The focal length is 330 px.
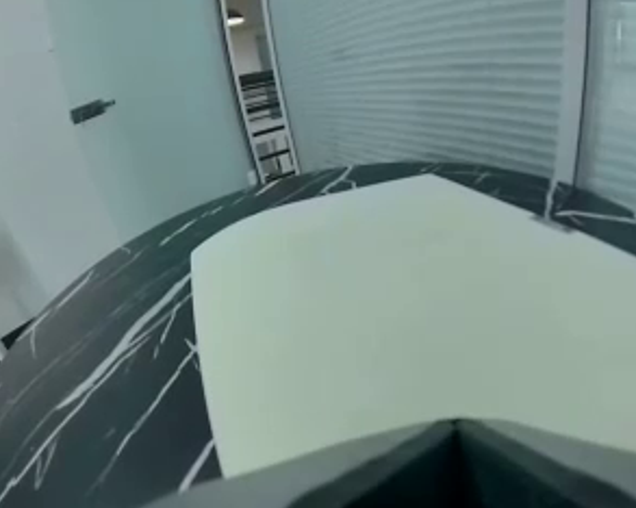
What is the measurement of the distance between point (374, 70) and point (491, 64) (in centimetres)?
33.5

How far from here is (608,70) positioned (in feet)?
0.905

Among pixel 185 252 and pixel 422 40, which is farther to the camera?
pixel 422 40

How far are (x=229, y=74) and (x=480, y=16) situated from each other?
5.926 ft

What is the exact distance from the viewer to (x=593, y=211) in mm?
291

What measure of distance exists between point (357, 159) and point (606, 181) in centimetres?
70.1

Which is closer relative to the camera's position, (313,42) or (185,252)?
(185,252)

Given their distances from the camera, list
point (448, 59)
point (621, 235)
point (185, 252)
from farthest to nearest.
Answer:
point (448, 59) > point (185, 252) > point (621, 235)

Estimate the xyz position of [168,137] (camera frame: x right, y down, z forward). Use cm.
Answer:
(-86.1, -63.3, 185.4)

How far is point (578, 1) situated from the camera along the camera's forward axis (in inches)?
10.28

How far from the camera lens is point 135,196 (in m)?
1.867

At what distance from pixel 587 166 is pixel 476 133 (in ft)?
0.732

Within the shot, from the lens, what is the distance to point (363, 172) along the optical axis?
22.70 inches

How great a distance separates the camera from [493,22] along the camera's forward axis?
0.404m

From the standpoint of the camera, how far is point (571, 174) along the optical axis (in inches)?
14.43

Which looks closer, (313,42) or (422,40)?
(422,40)

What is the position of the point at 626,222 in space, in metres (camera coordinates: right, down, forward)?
(0.338, -0.039, 0.258)

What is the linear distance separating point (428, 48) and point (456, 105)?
0.416 feet

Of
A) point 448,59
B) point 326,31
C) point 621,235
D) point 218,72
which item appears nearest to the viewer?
point 621,235

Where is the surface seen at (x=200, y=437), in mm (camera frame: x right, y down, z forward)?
(-78, 110, 196)

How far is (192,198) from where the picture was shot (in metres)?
2.036

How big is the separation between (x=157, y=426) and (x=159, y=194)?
1949mm

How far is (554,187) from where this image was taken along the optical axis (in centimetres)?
37.0
